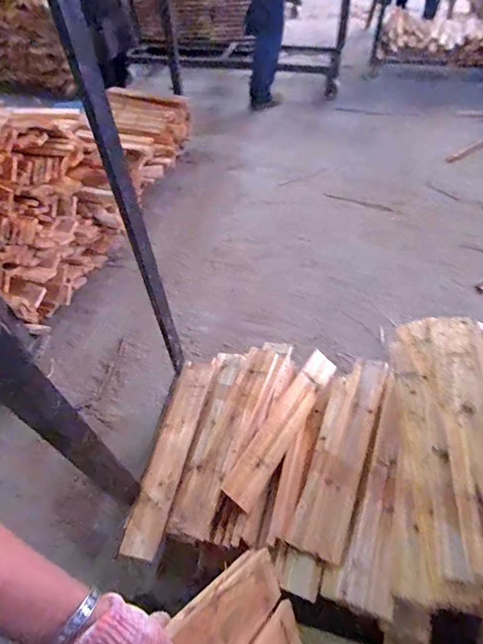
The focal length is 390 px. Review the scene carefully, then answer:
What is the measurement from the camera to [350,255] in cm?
223.9

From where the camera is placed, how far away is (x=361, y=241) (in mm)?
2311

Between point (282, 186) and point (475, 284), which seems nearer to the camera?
point (475, 284)

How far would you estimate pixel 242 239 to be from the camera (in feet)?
7.33

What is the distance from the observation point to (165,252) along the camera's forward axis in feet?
7.36

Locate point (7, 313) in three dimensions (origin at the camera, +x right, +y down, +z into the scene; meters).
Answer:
(-0.833, -0.031, 1.379)

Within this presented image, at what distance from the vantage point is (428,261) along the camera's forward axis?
7.069 feet

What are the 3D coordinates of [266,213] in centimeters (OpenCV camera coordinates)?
(15.1, -65.9, 235.1)

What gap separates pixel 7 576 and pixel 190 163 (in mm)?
2583

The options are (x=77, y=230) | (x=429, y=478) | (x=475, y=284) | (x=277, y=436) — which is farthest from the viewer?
(x=475, y=284)

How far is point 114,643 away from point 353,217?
7.740ft

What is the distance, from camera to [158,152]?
212.1 cm

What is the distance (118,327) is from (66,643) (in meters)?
2.09

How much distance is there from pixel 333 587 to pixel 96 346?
188.9 cm

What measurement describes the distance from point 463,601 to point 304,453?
1.459 ft

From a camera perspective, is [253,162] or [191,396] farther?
[253,162]

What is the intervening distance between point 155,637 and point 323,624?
0.67m

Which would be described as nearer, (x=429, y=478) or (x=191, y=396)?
(x=429, y=478)

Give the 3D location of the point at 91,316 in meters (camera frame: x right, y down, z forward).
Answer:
(-0.867, -0.034, 2.236)

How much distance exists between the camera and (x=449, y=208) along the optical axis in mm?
2259

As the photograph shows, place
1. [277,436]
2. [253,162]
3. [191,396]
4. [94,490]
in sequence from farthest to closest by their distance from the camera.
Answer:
[253,162] → [94,490] → [191,396] → [277,436]

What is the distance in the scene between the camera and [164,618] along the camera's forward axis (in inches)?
19.01

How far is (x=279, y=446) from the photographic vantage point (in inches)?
39.19
